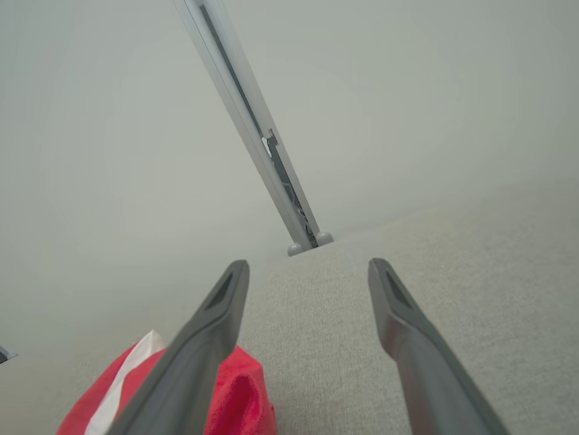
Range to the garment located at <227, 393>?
13.0 centimeters
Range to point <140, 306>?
80.4 centimeters
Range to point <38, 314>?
82.3 centimeters
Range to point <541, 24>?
52.0 centimeters
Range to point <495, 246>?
26.6 centimeters
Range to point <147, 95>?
60.9 centimeters
